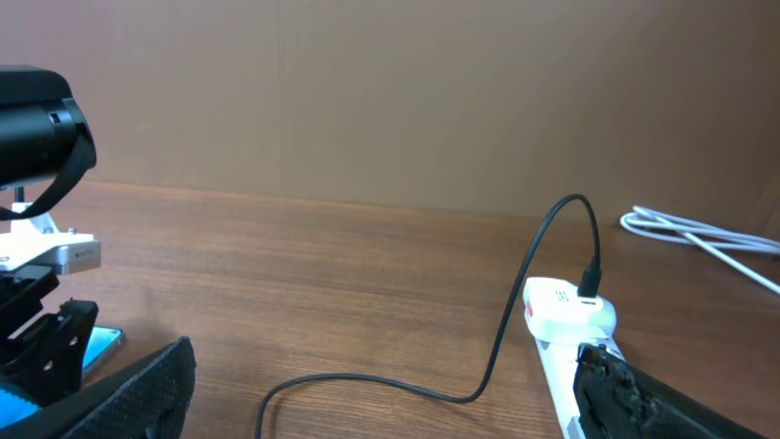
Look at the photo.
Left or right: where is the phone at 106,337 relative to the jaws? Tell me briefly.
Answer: Should be left.
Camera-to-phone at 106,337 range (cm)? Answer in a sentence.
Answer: I'd estimate 33.8 centimeters.
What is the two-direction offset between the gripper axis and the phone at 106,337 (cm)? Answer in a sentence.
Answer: Shift 24.3 centimeters left and 16.2 centimeters down.
